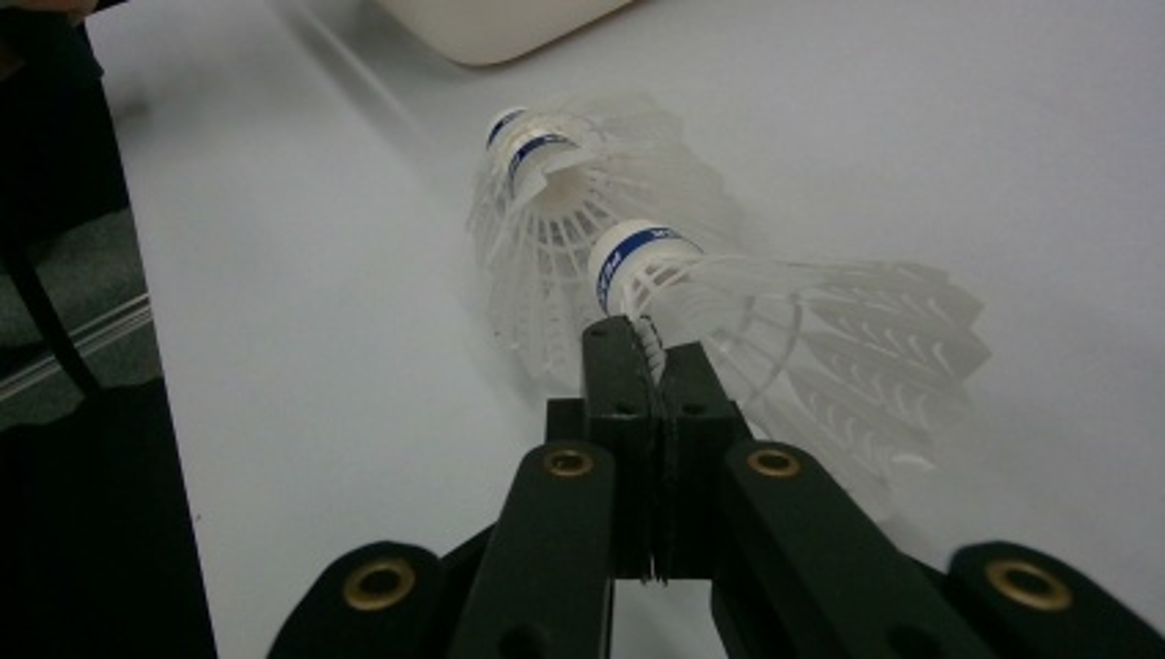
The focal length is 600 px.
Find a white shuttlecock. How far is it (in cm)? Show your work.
Position in the image: (842, 350)
Opposite edges: (647, 223), (947, 421)
Size in pixels = sqrt((947 - 647)^2 + (421 - 223)^2) = 359 px
Actual size: about 7.3 cm
Distance from the camera = focal length * actual size / size in pixels = 600 * 7.3 / 359 = 12.2 cm
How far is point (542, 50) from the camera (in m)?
0.270
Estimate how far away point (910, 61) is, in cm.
22.1
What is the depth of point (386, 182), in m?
0.229
